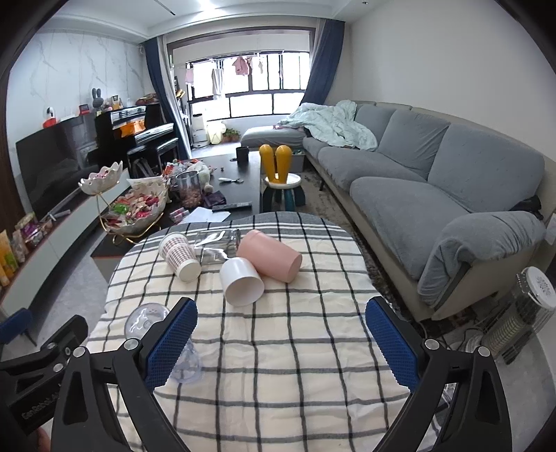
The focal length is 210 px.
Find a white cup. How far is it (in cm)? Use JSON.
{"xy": [242, 283], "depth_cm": 33.2}
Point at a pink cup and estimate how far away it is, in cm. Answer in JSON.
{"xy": [273, 258], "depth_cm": 37.4}
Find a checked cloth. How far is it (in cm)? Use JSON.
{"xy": [296, 372], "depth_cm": 25.8}
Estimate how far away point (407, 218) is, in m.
0.733
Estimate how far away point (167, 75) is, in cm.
225.2
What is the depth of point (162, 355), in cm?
6.6
